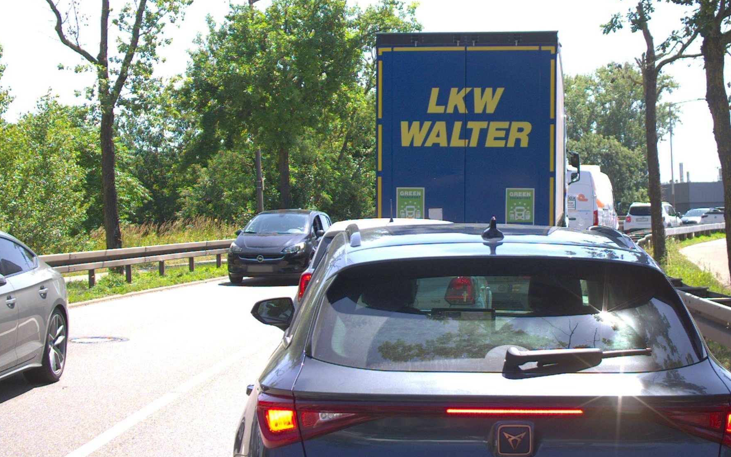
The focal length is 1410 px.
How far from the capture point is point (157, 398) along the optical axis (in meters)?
11.4

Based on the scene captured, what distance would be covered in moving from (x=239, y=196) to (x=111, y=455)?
44575 millimetres

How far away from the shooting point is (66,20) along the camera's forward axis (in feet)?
91.0

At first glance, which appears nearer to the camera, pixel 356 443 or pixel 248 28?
pixel 356 443

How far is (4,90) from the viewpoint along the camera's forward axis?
3004 centimetres

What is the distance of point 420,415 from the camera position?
3965mm

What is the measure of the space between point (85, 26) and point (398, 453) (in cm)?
2498

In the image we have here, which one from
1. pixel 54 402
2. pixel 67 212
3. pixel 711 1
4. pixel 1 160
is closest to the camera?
pixel 54 402

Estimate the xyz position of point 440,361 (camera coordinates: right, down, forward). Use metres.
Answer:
(0.22, 0.38, 4.08)

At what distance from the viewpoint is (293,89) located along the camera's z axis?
38.8 meters

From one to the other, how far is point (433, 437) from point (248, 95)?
113 feet

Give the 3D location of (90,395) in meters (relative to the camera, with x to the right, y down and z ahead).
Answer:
(-2.25, 1.36, 11.55)

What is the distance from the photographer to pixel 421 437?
3.89 metres

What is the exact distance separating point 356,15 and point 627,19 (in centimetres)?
2414

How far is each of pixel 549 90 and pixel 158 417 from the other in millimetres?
10694

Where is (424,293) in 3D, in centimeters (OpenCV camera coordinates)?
(18, 20, 439)

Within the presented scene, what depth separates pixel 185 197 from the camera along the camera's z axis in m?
60.6

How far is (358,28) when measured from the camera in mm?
40918

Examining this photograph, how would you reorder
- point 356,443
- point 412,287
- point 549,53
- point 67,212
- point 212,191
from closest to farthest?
point 356,443 → point 412,287 → point 549,53 → point 67,212 → point 212,191

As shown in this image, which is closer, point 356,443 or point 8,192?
point 356,443

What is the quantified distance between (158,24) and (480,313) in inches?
981

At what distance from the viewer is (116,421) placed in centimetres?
1033
